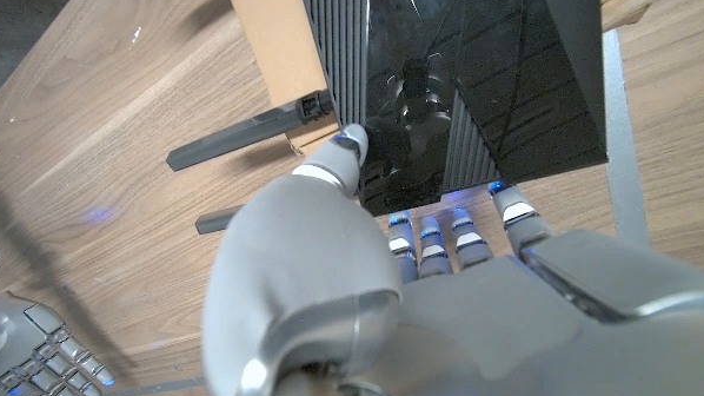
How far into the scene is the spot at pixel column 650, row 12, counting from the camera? 0.163 metres
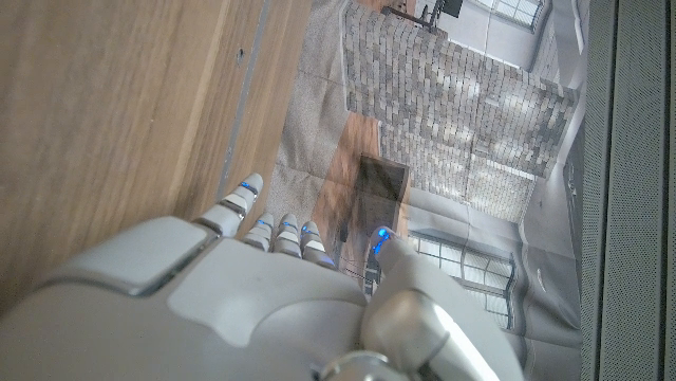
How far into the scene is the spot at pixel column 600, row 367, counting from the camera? 1.094 metres
